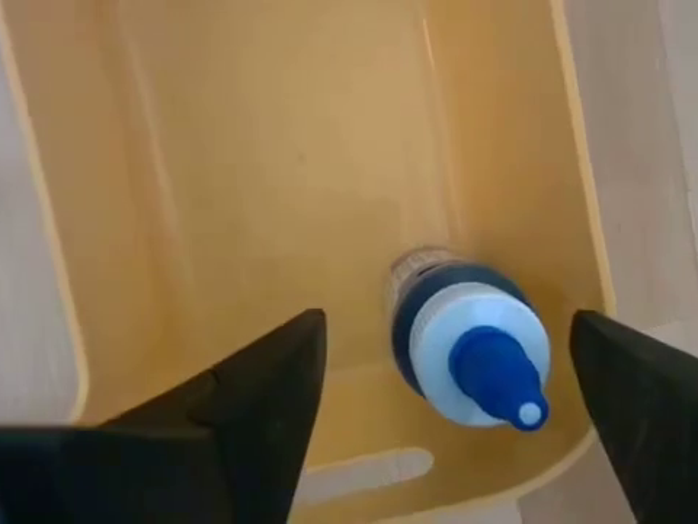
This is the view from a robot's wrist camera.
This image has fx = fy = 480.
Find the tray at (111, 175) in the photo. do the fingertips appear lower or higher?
lower
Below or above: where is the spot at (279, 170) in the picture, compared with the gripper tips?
above
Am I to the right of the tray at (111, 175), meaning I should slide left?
yes
